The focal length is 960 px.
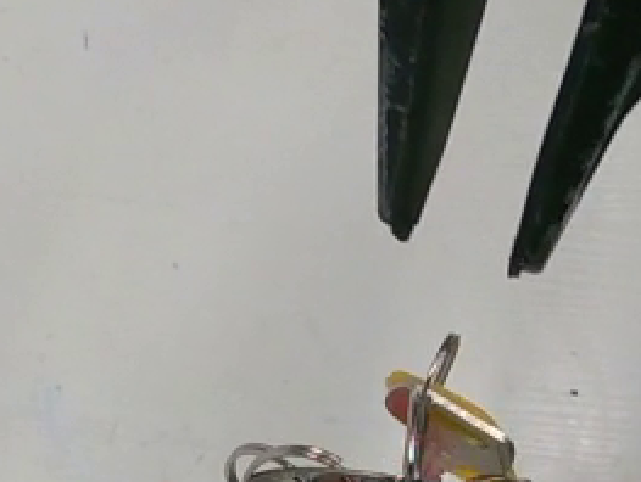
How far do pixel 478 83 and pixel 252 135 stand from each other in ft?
0.377

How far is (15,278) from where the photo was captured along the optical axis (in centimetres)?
47.9

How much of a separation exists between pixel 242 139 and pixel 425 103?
35.9 cm

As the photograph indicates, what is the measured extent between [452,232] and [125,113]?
18.9 centimetres

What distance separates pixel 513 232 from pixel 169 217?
0.166m

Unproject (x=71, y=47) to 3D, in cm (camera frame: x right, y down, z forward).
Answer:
(-13.3, -10.2, 55.5)

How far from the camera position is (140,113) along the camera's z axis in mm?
519

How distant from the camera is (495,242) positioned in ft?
1.416

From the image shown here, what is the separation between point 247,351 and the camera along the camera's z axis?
1.410 ft

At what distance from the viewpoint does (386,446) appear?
391mm

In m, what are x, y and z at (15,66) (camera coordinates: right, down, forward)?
(-0.164, -0.092, 0.556)

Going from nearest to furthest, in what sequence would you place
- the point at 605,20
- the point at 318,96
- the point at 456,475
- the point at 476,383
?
the point at 605,20 < the point at 456,475 < the point at 476,383 < the point at 318,96

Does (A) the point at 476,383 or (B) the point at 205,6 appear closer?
(A) the point at 476,383

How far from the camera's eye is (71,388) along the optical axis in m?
0.439

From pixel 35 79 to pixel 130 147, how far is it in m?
0.080

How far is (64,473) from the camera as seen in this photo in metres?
0.417

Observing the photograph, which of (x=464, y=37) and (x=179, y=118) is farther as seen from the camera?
(x=179, y=118)

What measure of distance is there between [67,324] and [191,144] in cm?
11.1

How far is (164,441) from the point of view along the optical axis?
414 millimetres

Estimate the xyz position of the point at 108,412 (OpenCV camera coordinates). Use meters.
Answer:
(-0.094, 0.077, 0.428)

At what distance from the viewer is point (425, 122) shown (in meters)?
0.144

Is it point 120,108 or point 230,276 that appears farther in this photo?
point 120,108

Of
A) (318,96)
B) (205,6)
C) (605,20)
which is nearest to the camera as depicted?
(605,20)
